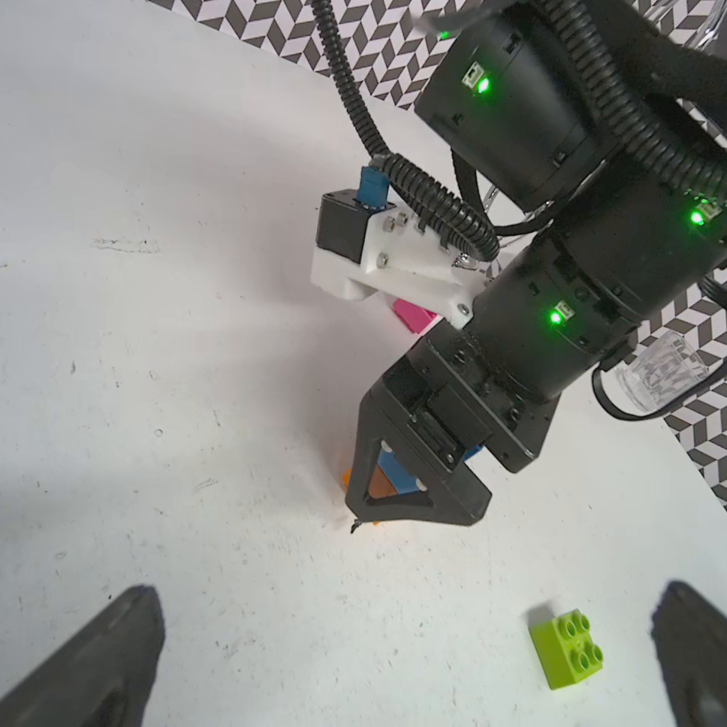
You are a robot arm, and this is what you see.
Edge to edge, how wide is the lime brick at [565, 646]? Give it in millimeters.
36
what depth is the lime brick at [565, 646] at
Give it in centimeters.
29.6
